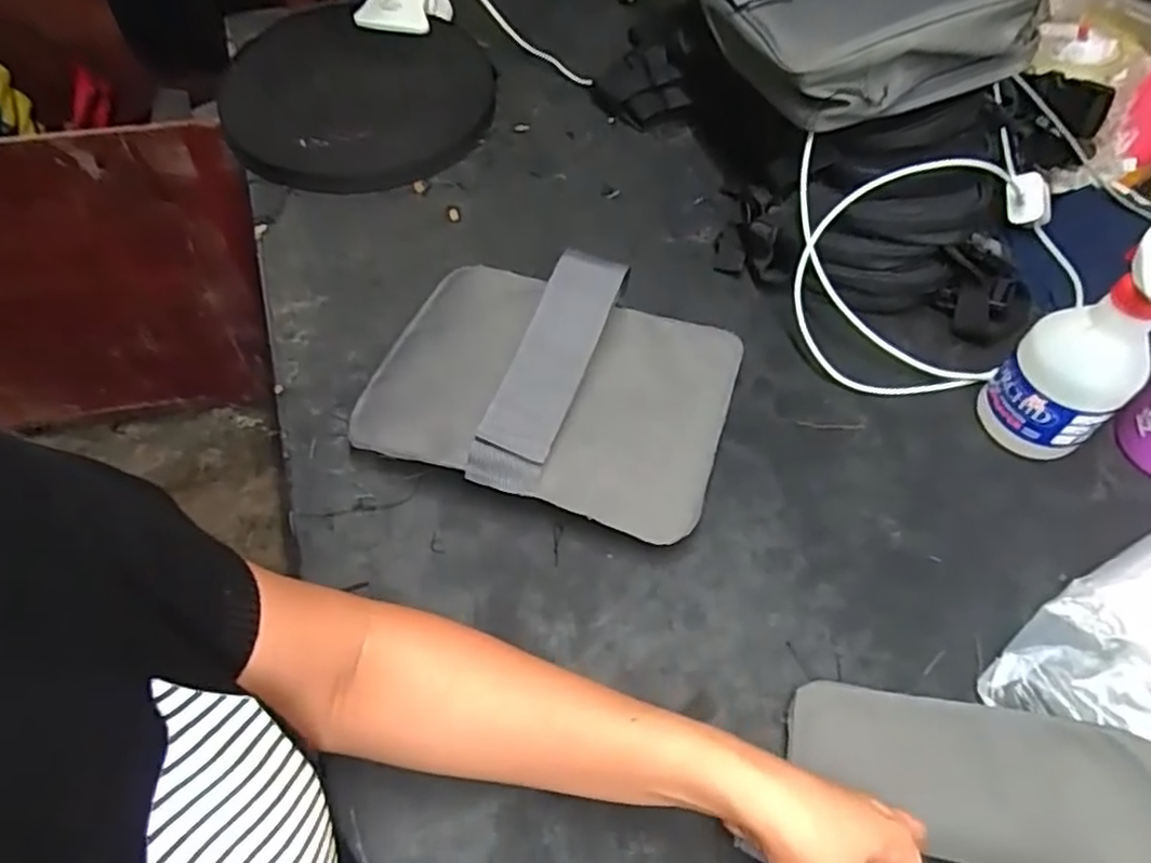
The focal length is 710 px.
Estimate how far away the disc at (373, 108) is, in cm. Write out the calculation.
Opposite edges: (217, 97), (496, 97)
True size ~ 29.8 cm
Size in the image = 496 - 217 = 279 px
Depth = focal length * true size / size in the image = 710 * 29.8 / 279 = 75.8 cm
